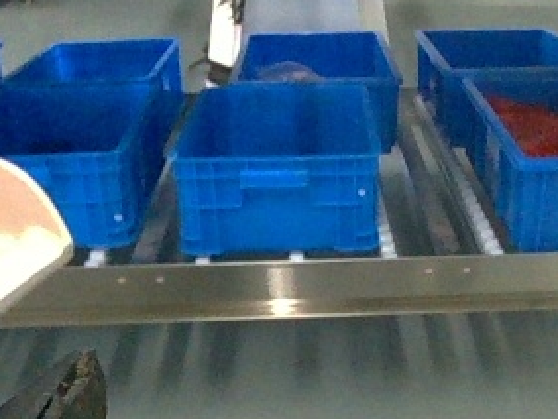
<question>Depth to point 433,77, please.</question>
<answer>The camera is 179.9 centimeters from point 433,77.</answer>
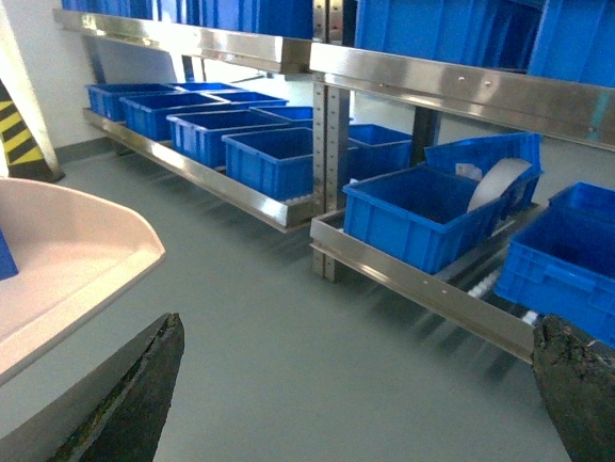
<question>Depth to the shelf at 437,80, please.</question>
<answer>The camera is 92.8 centimeters from the shelf at 437,80.</answer>
